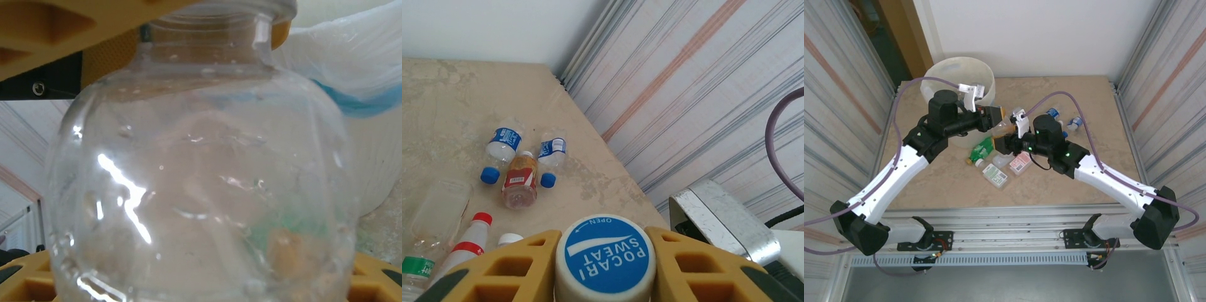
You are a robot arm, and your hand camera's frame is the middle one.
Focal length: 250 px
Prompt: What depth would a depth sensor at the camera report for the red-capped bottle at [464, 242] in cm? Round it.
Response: 35 cm

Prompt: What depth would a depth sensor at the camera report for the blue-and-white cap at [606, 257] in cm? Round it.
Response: 7 cm

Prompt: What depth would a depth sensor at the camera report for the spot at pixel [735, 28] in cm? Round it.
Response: 58 cm

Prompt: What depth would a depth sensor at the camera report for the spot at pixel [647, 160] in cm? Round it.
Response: 79 cm

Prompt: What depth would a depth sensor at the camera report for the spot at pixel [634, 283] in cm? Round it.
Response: 7 cm

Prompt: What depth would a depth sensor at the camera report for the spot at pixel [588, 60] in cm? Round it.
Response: 83 cm

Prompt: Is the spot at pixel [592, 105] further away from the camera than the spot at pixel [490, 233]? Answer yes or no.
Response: yes

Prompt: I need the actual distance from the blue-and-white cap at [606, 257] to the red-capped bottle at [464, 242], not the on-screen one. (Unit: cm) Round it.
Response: 36 cm

